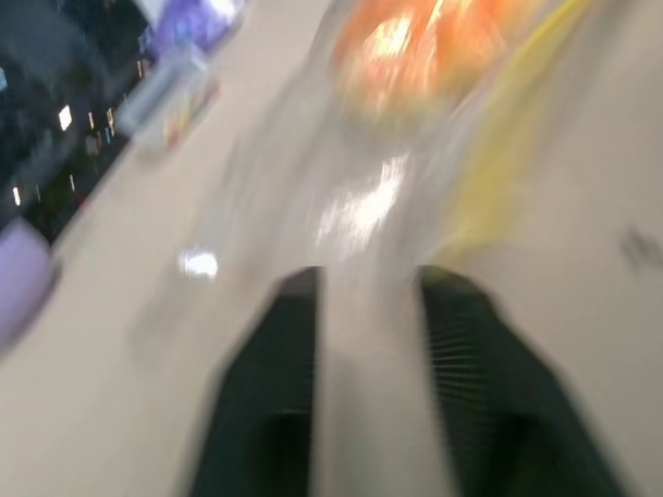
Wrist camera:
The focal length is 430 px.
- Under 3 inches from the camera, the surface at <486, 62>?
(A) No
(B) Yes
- (A)
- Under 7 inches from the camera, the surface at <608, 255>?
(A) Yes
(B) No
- (A)
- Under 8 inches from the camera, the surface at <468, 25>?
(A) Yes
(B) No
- (A)
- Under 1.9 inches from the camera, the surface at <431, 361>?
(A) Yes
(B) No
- (B)
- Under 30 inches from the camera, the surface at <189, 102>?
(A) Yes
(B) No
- (A)
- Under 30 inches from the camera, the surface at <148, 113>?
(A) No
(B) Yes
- (B)
